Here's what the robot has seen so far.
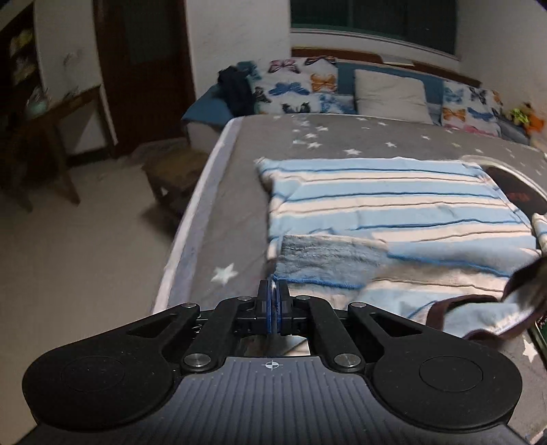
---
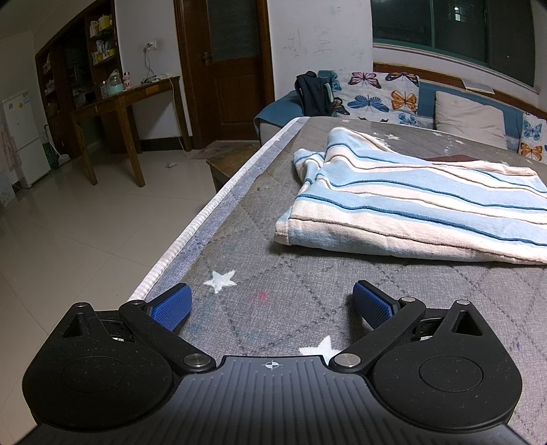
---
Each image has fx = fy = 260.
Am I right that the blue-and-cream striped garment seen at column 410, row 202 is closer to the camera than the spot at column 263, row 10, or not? Yep.
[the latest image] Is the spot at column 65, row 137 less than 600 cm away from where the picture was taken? Yep.
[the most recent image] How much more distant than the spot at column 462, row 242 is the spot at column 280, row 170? 15.6 cm.
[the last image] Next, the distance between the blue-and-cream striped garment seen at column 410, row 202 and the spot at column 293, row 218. 10.6 cm.
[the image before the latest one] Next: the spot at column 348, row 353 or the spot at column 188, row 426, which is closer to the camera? The spot at column 188, row 426.
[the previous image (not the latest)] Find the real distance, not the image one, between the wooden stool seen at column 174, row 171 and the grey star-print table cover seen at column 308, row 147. 70.4 cm.
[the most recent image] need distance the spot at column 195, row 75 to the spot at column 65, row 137 246.5 cm.
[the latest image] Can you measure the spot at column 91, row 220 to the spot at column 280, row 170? 174.5 cm.
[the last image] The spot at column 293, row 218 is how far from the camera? 18.3 cm.
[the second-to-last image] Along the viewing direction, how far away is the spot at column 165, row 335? 7.1 cm.
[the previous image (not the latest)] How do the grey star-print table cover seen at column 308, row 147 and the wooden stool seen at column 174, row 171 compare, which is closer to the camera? The grey star-print table cover.
